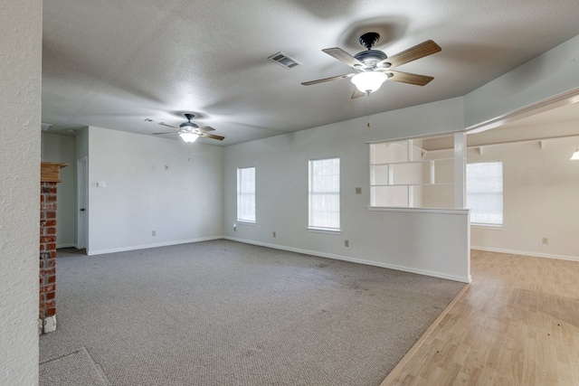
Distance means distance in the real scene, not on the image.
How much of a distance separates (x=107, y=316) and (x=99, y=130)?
4282mm

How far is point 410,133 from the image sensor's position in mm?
4418

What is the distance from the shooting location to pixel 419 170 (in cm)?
682

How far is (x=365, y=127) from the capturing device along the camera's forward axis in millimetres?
4926

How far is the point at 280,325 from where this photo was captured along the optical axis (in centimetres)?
264

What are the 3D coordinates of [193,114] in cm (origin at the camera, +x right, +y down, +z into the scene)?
(-160, -131, 470)

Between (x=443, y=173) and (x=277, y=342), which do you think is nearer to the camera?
(x=277, y=342)

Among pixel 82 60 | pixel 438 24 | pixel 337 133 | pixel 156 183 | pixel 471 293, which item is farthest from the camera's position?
pixel 156 183

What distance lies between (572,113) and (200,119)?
6.37m

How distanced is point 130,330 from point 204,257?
2.90 meters

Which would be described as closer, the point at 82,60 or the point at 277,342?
the point at 277,342

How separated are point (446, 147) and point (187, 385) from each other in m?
7.13

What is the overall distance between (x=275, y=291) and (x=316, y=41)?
111 inches

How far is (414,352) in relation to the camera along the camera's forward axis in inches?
86.7

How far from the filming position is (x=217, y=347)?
7.44 feet

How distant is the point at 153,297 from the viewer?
3.34 metres

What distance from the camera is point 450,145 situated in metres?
6.77

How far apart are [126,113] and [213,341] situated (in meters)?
4.02

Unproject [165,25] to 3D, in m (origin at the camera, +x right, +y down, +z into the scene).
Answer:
(-1.00, -1.35, 2.28)

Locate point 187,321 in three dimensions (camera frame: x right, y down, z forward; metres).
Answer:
(-0.98, 1.24, 2.73)

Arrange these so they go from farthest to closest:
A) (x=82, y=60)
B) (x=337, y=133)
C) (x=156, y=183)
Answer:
(x=156, y=183), (x=337, y=133), (x=82, y=60)

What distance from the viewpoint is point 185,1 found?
1996 millimetres

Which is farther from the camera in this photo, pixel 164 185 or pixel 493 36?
pixel 164 185
